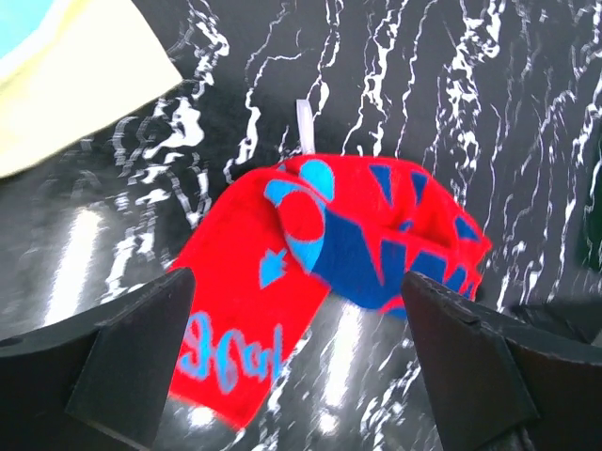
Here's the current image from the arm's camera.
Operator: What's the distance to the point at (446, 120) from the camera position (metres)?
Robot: 0.398
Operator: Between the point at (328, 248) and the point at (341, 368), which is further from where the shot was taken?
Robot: point at (341, 368)
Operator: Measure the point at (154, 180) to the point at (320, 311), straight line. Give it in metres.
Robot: 0.190
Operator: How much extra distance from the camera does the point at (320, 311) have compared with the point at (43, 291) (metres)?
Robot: 0.082
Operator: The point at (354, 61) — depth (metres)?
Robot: 0.355
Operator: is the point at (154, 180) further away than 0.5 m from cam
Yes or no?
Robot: no
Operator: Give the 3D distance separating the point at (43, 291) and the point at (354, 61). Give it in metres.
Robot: 0.333
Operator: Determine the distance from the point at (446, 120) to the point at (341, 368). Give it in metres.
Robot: 0.285
